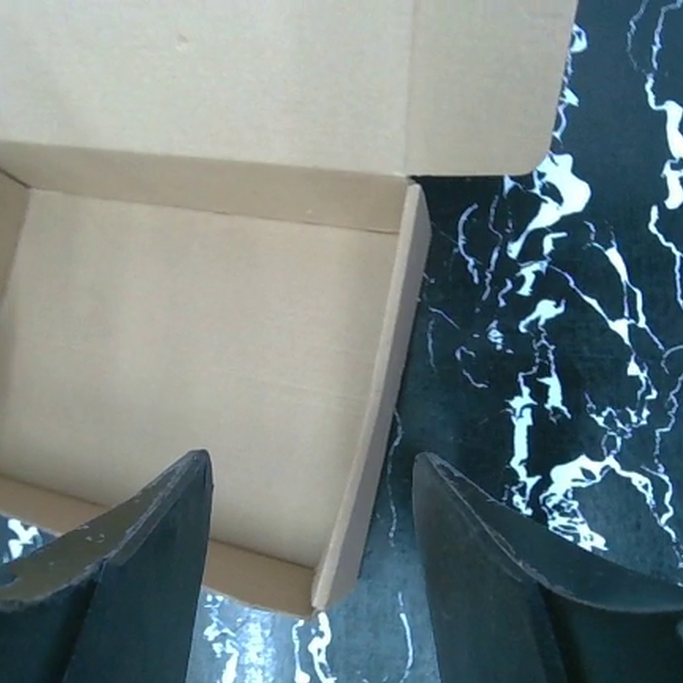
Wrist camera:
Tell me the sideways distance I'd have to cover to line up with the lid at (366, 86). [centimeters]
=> Probably 2.1 centimeters to the right.
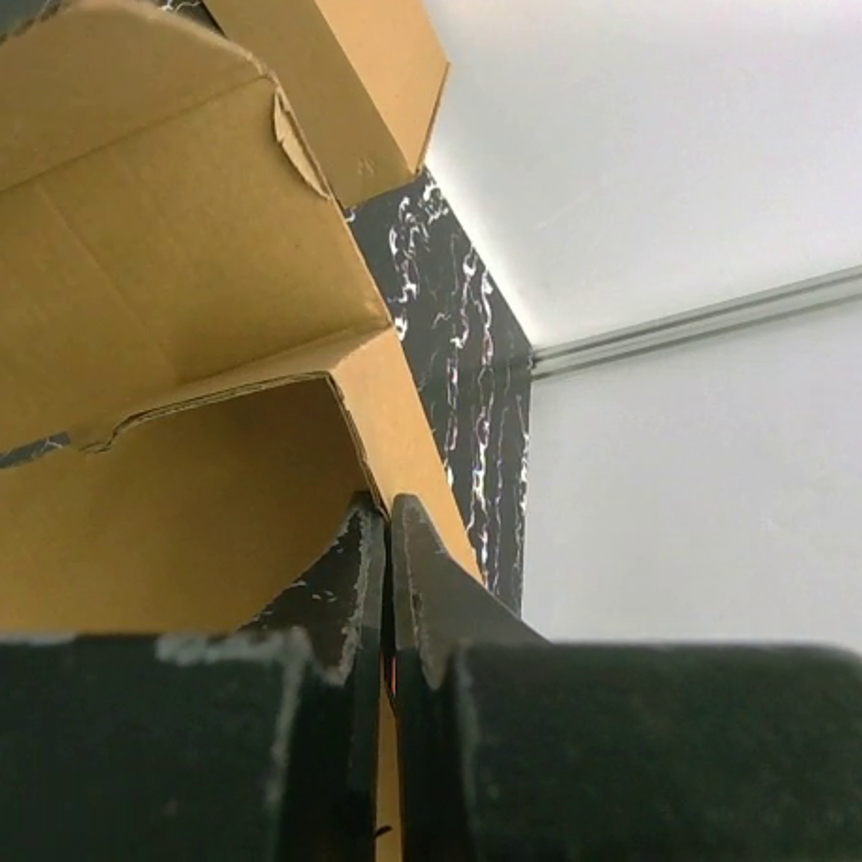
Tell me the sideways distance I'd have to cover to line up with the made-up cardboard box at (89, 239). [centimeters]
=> Probably 6.7 centimeters to the left.
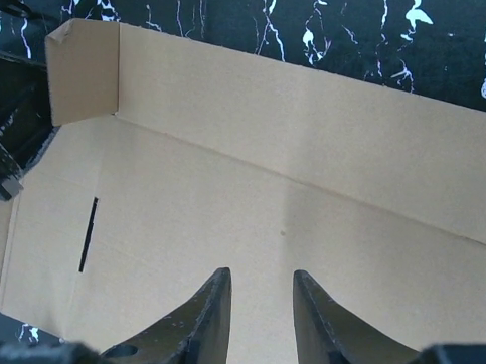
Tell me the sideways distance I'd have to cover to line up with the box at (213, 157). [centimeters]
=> Probably 3.0 centimeters to the left.
